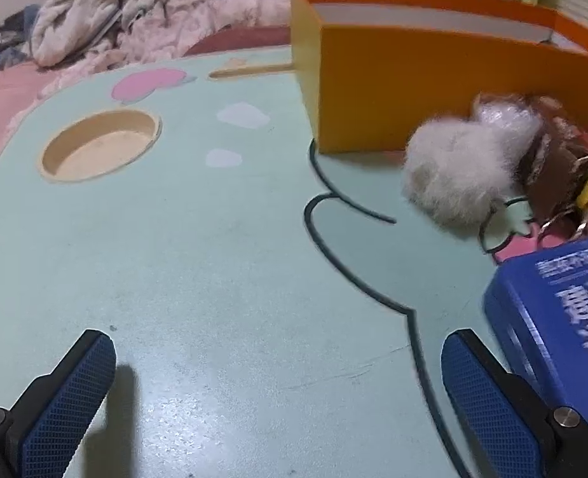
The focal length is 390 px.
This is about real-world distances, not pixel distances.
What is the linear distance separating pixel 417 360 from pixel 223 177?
0.118m

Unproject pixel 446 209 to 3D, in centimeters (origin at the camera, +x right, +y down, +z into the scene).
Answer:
(6.1, -1.1, 14.8)

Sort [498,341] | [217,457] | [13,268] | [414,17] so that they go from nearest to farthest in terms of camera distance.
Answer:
[217,457], [498,341], [13,268], [414,17]

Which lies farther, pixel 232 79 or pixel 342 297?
pixel 232 79

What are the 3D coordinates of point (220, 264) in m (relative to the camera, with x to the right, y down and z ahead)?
(-0.027, 0.009, 0.144)

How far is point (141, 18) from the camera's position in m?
0.934

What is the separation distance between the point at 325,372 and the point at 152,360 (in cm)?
5.4

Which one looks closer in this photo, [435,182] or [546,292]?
[546,292]

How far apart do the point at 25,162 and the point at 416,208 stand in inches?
8.79

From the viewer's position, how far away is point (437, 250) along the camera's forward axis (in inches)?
5.82

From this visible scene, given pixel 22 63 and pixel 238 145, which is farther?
pixel 22 63

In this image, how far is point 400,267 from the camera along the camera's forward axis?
142 mm

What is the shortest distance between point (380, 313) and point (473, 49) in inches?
4.91

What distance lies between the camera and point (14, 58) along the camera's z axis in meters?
0.942

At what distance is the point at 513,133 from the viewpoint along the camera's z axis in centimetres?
15.2

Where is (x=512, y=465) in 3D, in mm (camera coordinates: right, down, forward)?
(48, 50, 65)

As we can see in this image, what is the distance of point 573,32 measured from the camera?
22.9cm

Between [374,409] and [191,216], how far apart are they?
106 millimetres

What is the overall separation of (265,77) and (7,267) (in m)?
0.204

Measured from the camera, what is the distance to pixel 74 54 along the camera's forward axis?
923 millimetres

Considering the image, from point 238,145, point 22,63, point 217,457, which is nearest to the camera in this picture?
point 217,457

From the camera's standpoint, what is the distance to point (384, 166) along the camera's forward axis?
7.27 inches

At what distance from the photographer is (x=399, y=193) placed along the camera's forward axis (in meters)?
0.171
